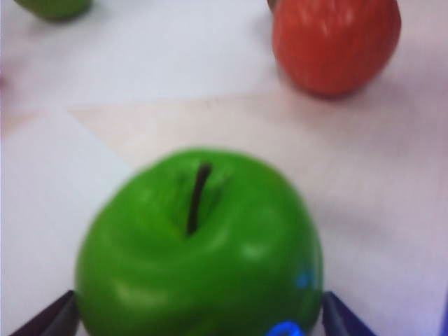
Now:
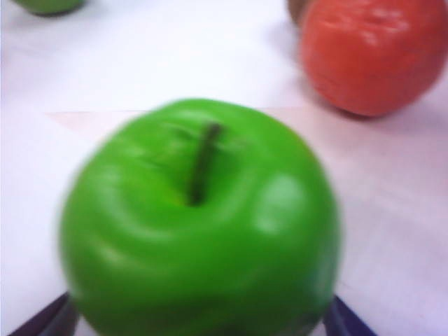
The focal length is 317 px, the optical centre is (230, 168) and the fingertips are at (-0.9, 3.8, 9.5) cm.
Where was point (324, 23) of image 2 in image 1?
[288, 18]
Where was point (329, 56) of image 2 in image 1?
[292, 46]
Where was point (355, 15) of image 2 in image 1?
[311, 10]
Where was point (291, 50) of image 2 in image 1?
[270, 39]
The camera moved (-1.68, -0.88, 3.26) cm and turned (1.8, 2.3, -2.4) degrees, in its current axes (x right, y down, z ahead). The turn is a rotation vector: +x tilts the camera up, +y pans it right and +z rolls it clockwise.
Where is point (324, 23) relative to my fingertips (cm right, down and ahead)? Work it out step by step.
In image 1: (288, 18)
Lens distortion: small
Corrected for the turn = (288, 18) rotated by (-1.8, -2.3, 2.4) degrees = (280, 33)
Disparity in x = 280 - 324 = -44 px
Pixels from centre = 280 - 230 = 50 px
Depth = (focal length * move right - pixels from centre * move ahead) / disparity = (317 * (-1.68) - 50 * 3.26) / (-44) = (-532.56 - 163) / (-44) = -695.56 / (-44) = 15.8 cm
Right of the camera = (x - centre x) * depth / focal length = (324 - 230) * 15.8 / 317 = 4.7 cm
Down from the camera = (y - centre y) * depth / focal length = (23 - 168) * 15.8 / 317 = -7.2 cm
From the fingertips = (right, down, depth) - fingertips = (4.7, -7.2, 15.8) - (-0.9, 3.8, 9.5) = (5.6, -11.0, 6.3) cm
If I closed now, would that point be between the fingertips? no
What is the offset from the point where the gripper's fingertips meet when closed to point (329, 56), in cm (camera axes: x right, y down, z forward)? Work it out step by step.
In image 1: (292, 46)
Lens distortion: small
Corrected for the turn = (292, 46) rotated by (-1.8, -2.3, 2.4) degrees = (283, 61)
Disparity in x = 283 - 329 = -46 px
Pixels from centre = 283 - 230 = 53 px
Depth = (focal length * move right - pixels from centre * move ahead) / disparity = (317 * (-1.68) - 53 * 3.26) / (-46) = (-532.56 - 172.78) / (-46) = -705.34 / (-46) = 15.3 cm
Right of the camera = (x - centre x) * depth / focal length = (329 - 230) * 15.3 / 317 = 4.8 cm
Down from the camera = (y - centre y) * depth / focal length = (56 - 168) * 15.3 / 317 = -5.4 cm
From the fingertips = (right, down, depth) - fingertips = (4.8, -5.4, 15.3) - (-0.9, 3.8, 9.5) = (5.7, -9.2, 5.8) cm
If I closed now, would that point be between the fingertips? no
